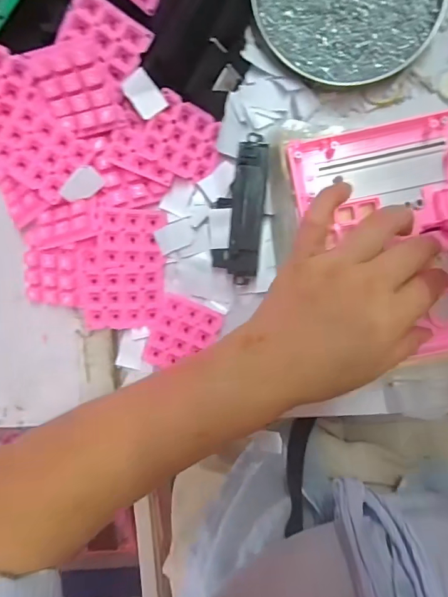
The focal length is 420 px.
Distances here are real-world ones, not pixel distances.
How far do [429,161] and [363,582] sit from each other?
0.270 m

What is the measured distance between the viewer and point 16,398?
36.7 cm

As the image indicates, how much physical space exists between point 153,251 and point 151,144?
0.263 feet

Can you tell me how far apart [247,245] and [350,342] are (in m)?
0.112

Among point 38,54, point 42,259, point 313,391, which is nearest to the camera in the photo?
point 313,391

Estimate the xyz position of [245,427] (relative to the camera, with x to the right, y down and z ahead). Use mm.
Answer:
(13, 73, 240)

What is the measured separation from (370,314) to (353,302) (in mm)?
12

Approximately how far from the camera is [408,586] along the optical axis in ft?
0.756

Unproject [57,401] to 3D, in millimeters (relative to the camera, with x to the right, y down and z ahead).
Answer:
(-135, 85, 358)

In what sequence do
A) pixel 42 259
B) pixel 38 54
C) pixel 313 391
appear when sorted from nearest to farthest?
pixel 313 391 < pixel 38 54 < pixel 42 259

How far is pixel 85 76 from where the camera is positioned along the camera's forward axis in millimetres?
296

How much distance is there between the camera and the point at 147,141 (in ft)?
1.027

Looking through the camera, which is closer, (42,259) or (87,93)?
(87,93)

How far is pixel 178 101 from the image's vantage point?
0.310 metres

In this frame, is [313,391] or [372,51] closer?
[313,391]

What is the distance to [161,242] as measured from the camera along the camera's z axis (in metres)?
0.334

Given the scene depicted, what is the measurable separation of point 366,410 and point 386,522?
0.089m

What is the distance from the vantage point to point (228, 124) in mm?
320

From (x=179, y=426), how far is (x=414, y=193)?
0.225 metres

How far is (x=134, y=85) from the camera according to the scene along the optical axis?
0.302 meters

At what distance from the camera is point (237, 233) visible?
30.8 cm

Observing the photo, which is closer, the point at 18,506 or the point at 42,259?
the point at 18,506

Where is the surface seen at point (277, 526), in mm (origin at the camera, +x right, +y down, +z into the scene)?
(48, 201, 372)
